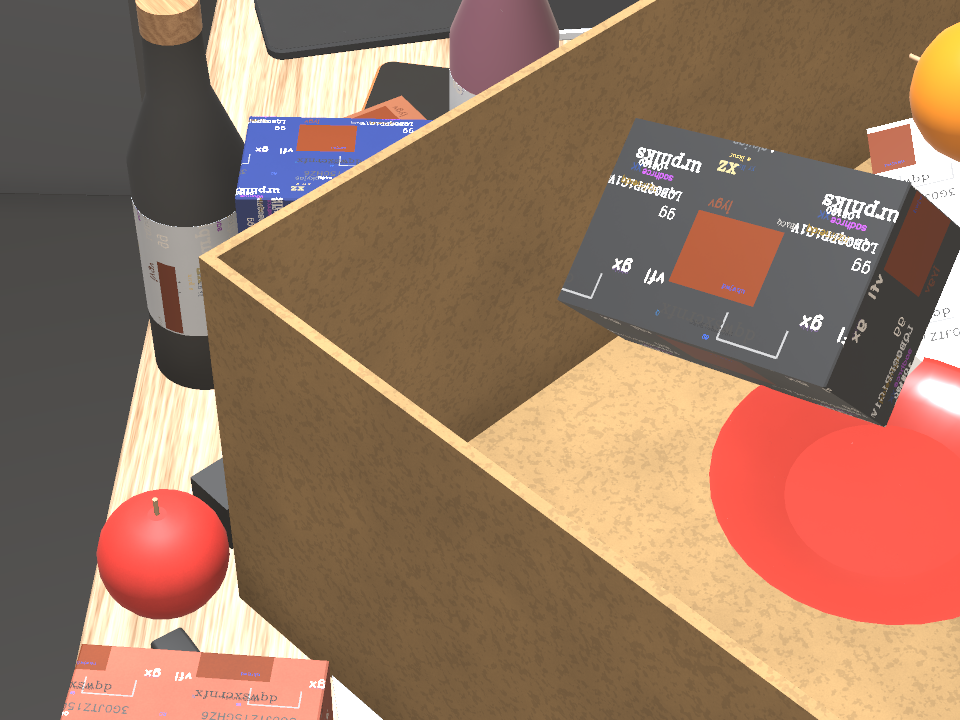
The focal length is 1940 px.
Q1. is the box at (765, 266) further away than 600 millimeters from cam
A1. Yes

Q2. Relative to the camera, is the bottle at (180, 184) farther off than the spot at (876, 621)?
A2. Yes

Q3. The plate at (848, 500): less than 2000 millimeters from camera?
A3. Yes

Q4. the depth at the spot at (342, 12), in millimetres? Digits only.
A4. 1301

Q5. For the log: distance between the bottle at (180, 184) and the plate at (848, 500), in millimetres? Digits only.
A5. 357

